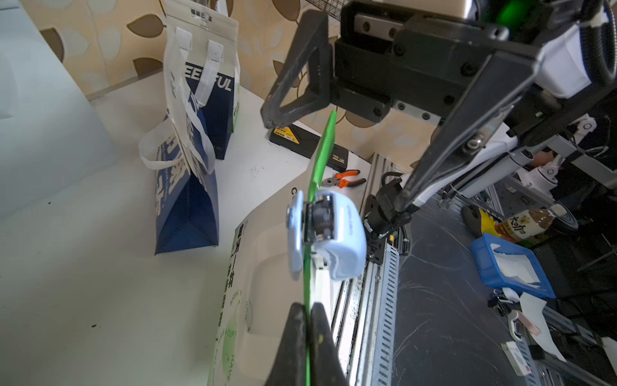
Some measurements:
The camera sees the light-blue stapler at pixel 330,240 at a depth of 10.9 cm.
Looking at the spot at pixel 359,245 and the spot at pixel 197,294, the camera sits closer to the spot at pixel 359,245.
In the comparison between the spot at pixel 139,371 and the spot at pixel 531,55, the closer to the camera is the spot at pixel 531,55.
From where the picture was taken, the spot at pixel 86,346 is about 28.6 cm away.
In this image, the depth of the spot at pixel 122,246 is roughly 36.2 cm.
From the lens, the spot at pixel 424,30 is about 13.2 cm away.
